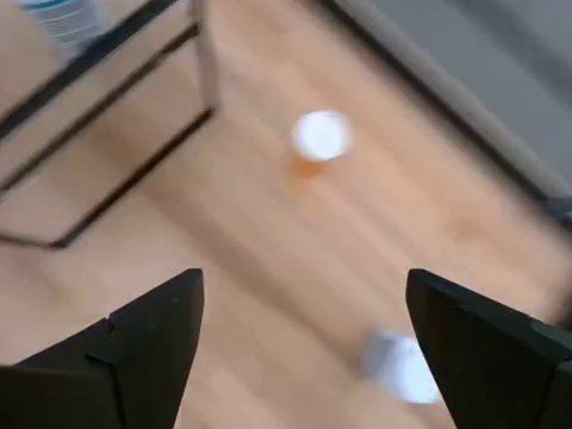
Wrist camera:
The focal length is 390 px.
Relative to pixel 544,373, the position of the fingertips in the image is higher.
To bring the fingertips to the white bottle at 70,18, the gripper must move 0.115 metres left, 0.082 metres up and 0.124 metres forward.
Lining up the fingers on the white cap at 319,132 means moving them 0.029 metres right and 0.006 metres up.
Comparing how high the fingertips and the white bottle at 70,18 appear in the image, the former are lower.
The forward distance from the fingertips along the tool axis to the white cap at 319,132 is 0.244 metres.
